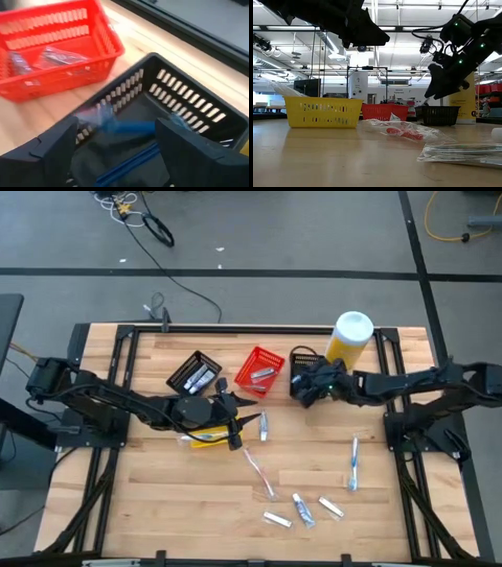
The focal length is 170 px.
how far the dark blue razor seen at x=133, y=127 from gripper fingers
3.1 in
